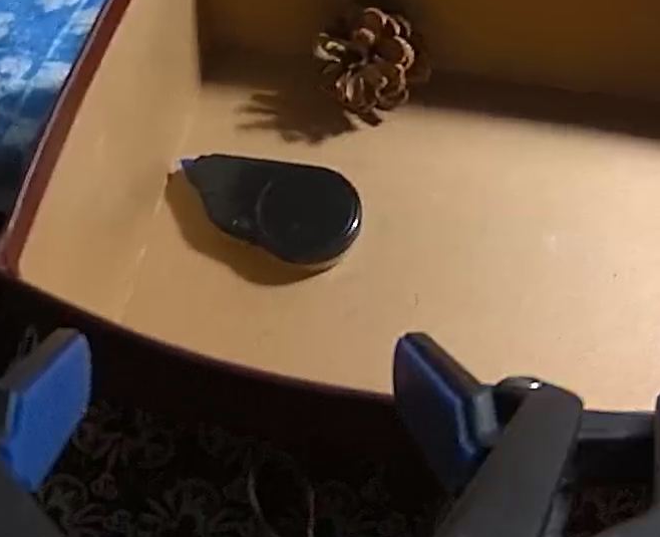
(1) What's the depth of pixel (x=430, y=107) in this frame? I need it in centimetres. Roughly is fine. Digits only.
Solution: 35
(2) What's the depth of pixel (x=8, y=516) in this frame? I need it in centimetres. Roughly is fine. Digits only.
Solution: 7
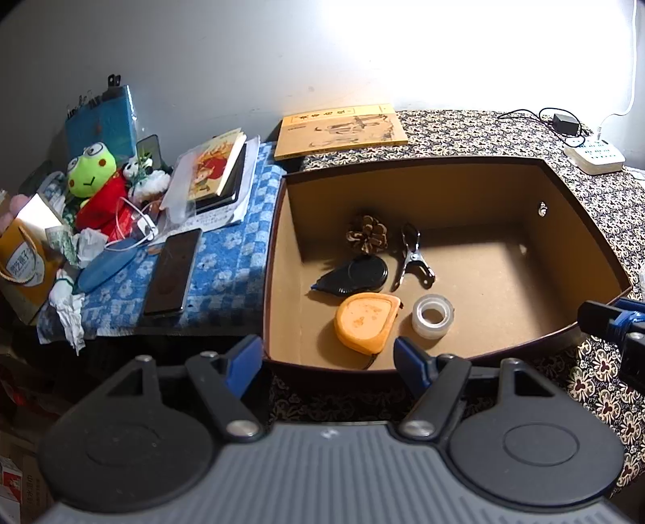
(3) What's the depth of pixel (x=374, y=16) in this frame? I need it in centimetres. Roughly is fine. Digits only.
Solution: 45
(4) What's the depth of pixel (x=277, y=237) in this frame? I need it in centimetres. Roughly is fine. Digits only.
Solution: 27
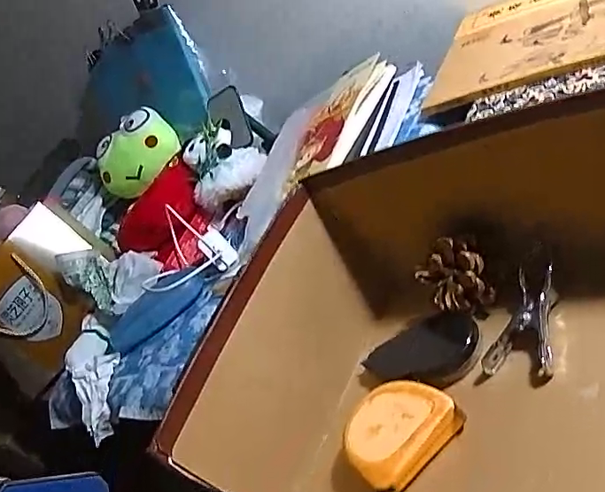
(5) What's the depth of pixel (x=347, y=318) in this frame? I need it in centimetres. Roughly is fine. Digits only.
Solution: 44
(6) What's the depth of pixel (x=250, y=290) in this frame? I need it in centimetres. Roughly is fine. Digits only.
Solution: 39
